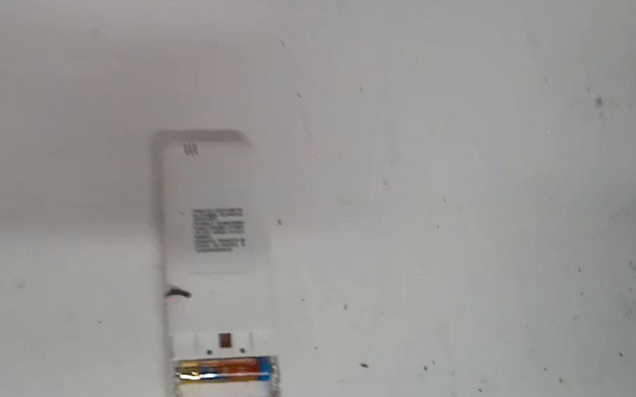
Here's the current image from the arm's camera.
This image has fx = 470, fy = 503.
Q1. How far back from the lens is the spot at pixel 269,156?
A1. 27.4 centimeters

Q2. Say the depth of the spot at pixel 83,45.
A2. 25.1 centimeters

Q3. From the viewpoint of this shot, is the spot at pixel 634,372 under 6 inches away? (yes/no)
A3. No

